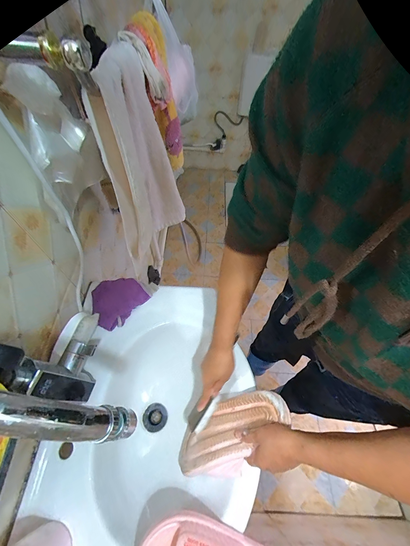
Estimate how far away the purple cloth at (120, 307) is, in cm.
57.9
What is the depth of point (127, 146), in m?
0.38
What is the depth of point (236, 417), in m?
0.42
